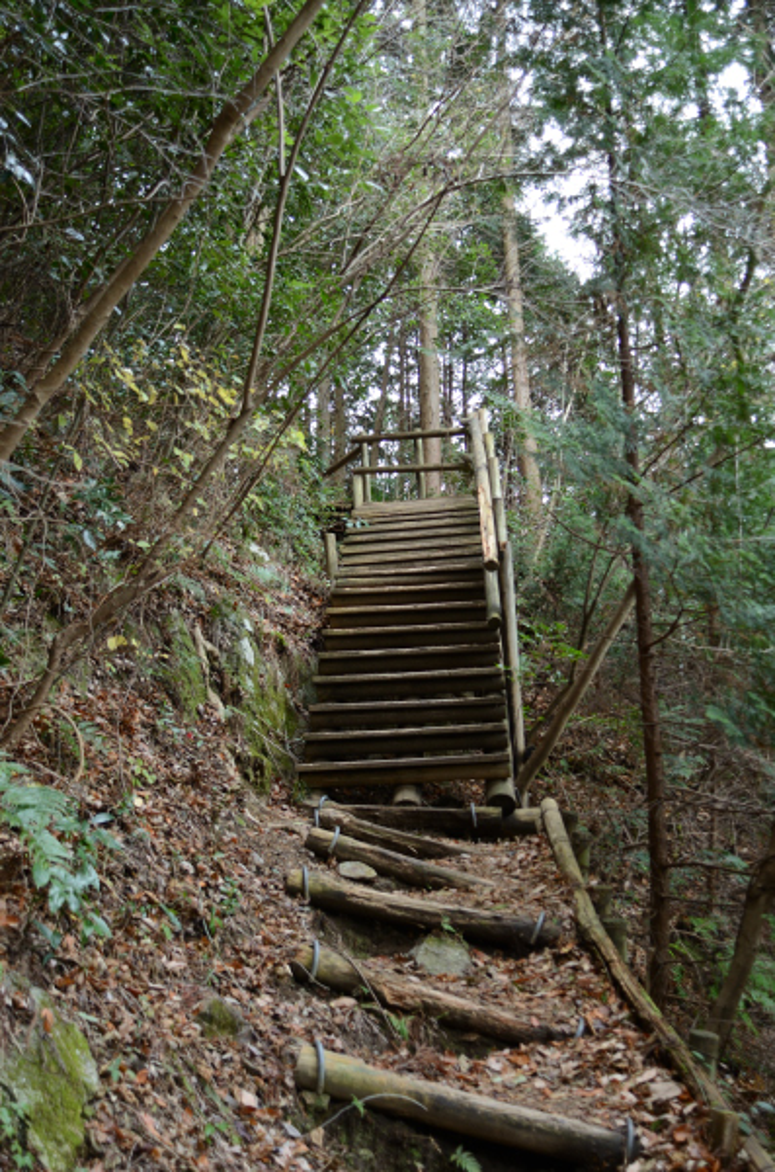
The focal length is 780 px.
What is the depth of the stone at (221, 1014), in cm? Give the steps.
Opposite edges: (197, 1017), (244, 1017)
Physical size ~ 20.0 cm
Apparent size = 244 - 197 = 47 px
Distance = focal length * physical size / apparent size = 780 * 20.0 / 47 = 331.9 cm
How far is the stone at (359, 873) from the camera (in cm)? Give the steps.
Opposite edges: (336, 867), (377, 875)
Physical size ~ 28.4 cm
Apparent size = sqrt((377 - 336)**2 + (875 - 867)**2) = 42 px
Distance = focal length * physical size / apparent size = 780 * 28.4 / 42 = 527.4 cm
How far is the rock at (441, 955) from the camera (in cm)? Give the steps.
Opposite edges: (410, 955), (470, 955)
Physical size ~ 34.5 cm
Apparent size = 470 - 410 = 60 px
Distance = focal length * physical size / apparent size = 780 * 34.5 / 60 = 448.5 cm
